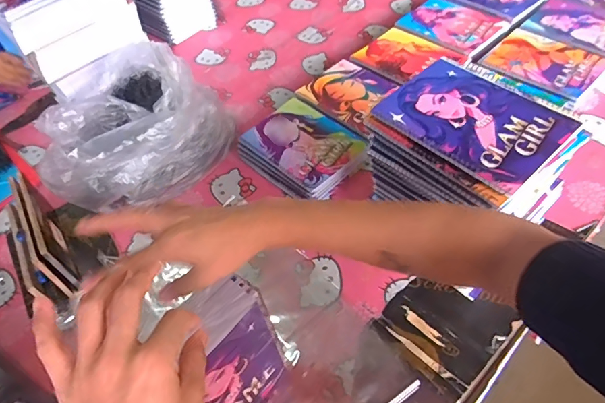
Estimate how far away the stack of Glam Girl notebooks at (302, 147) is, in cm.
80.5
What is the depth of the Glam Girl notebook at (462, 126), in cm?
52.6
